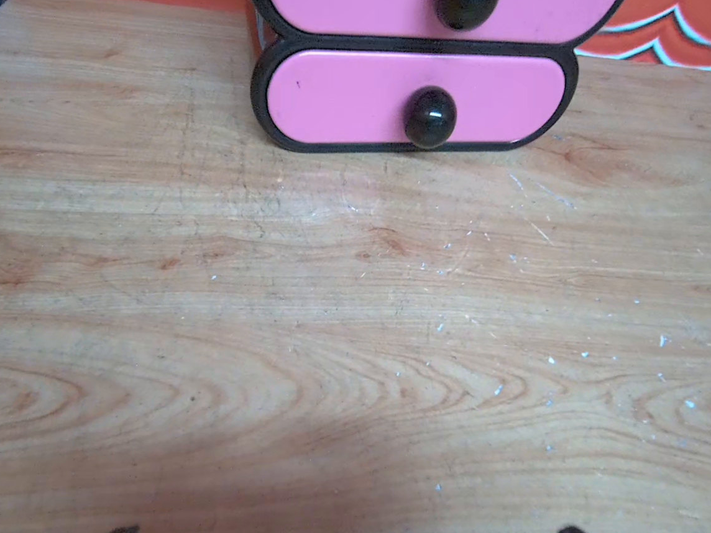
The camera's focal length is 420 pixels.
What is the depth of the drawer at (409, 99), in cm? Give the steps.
Physical size: about 19.3 cm
Edges: (252, 95), (566, 103)
Size in the image = sqrt((566 - 252)^2 + (103 - 95)^2) = 314 px
Depth = focal length * physical size / size in the image = 420 * 19.3 / 314 = 25.8 cm
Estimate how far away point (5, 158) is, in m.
0.232
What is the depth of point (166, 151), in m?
0.250
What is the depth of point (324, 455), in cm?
15.9
